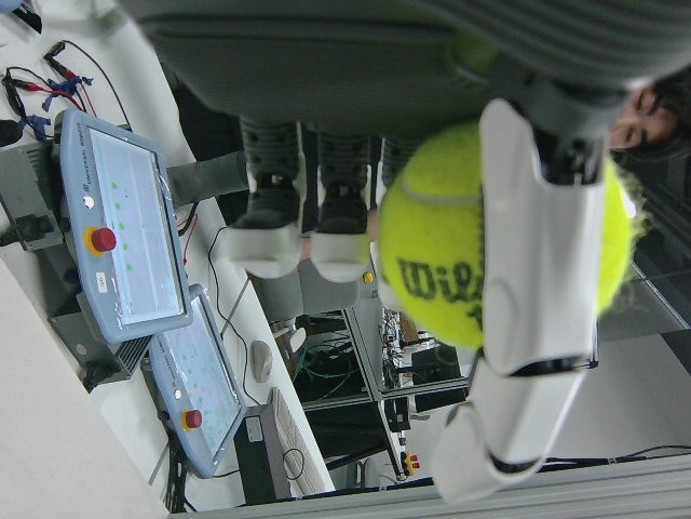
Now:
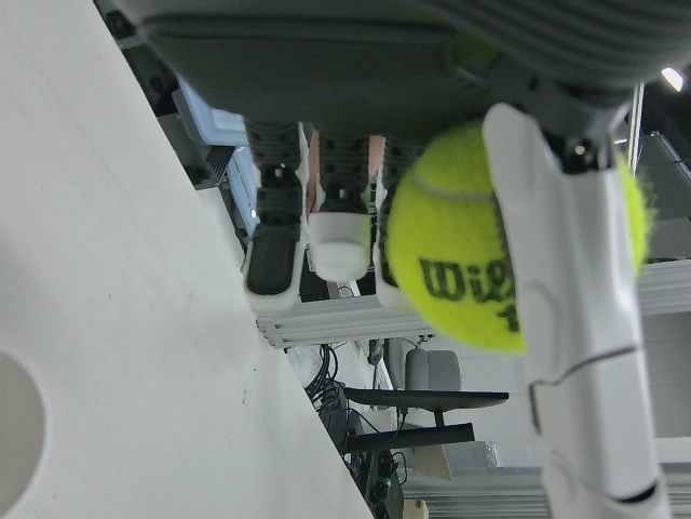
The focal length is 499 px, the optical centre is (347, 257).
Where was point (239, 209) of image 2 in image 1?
[160, 391]
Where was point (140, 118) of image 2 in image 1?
[25, 337]
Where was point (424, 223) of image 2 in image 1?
moved
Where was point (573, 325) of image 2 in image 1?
moved
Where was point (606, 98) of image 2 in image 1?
on the gripper
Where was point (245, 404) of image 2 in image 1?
out of view
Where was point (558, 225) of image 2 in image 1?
moved
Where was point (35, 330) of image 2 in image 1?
out of view
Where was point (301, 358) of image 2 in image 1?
out of view
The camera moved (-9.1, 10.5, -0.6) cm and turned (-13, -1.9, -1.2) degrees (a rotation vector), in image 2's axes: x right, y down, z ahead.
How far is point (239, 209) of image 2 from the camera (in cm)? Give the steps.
Match in image 1: (160, 391)
Lens distortion: small
Corrected for the turn = (160, 391) rotated by (13, 1.9, 1.2) degrees = (183, 270)
Shift in y = 270 - 209 = 61 px
Pixels from centre = 270 - 257 = 13 px
Depth = (focal length * move down - pixels from centre * move ahead) / shift = (499 * 10.5 - 13 * (-0.6)) / 61 = (5239.5 - (-7.8)) / 61 = 5247.3 / 61 = 86.0 cm
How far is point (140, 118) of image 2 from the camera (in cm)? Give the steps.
Match in image 1: (25, 337)
Lens distortion: small
Corrected for the turn = (25, 337) rotated by (13, 1.9, 1.2) degrees = (50, 216)
Shift in y = 216 - 118 = 98 px
Pixels from centre = 216 - 257 = -41 px
Depth = (focal length * move down - pixels from centre * move ahead) / shift = (499 * 10.5 - (-41) * (-0.6)) / 98 = (5239.5 - 24.6) / 98 = 5214.9 / 98 = 53.2 cm
